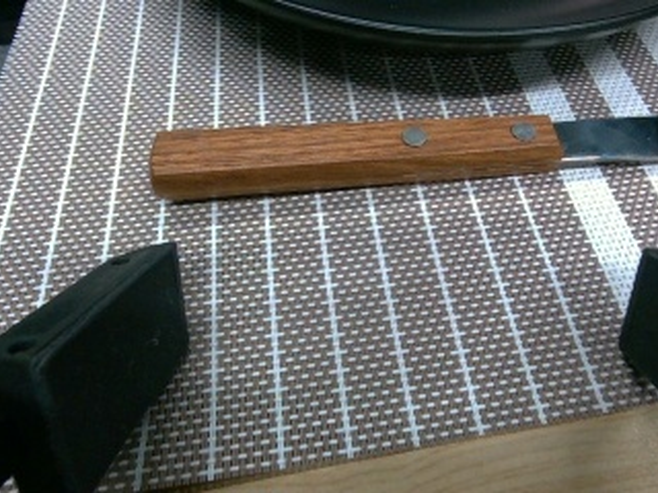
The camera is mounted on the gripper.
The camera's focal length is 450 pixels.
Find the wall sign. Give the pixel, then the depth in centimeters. Not in frame
